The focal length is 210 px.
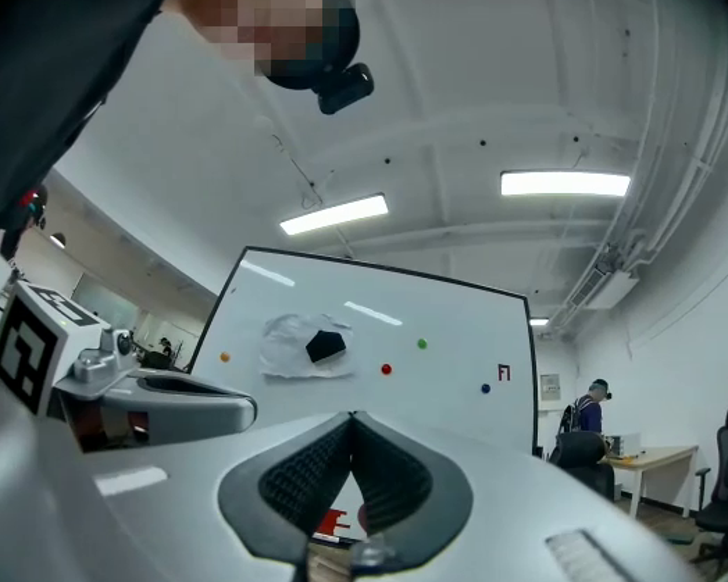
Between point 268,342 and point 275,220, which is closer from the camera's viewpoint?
point 268,342

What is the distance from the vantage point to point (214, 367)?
0.565m

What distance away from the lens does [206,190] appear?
2385mm

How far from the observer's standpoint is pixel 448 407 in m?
0.551

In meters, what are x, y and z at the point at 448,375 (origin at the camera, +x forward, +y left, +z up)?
(0.602, -0.265, -0.261)

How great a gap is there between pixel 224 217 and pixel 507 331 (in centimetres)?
381.6

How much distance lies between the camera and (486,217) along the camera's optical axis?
2.642m

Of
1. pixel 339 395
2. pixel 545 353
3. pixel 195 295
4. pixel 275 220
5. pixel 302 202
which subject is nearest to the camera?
pixel 339 395

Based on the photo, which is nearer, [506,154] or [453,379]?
[453,379]

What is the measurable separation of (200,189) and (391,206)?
268.6 centimetres

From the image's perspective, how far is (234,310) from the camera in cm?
67.3

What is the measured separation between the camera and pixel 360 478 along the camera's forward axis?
8.3 cm

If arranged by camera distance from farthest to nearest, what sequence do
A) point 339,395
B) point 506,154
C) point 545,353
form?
point 545,353 > point 506,154 > point 339,395

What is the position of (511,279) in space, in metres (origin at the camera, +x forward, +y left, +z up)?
(3.319, -2.607, 0.232)

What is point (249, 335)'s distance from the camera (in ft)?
2.068

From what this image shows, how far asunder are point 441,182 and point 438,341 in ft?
7.978

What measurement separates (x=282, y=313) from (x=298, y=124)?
2451mm

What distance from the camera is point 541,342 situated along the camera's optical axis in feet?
13.550

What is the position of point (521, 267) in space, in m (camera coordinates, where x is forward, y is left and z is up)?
(3.030, -2.584, 0.425)

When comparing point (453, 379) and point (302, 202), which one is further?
point (302, 202)

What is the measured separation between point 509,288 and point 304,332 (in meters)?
4.071

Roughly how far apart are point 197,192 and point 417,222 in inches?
125.24

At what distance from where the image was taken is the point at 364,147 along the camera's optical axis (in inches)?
87.06
